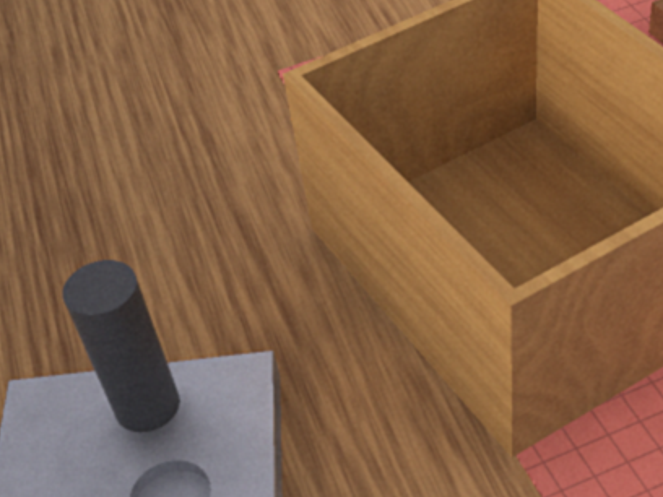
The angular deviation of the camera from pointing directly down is 45 deg.
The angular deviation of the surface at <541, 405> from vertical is 0 deg.
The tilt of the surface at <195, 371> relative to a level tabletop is 0 deg.
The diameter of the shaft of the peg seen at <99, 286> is 2.4 cm.
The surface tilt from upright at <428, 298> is 0 deg.
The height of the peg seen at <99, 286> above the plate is 6.3 cm.
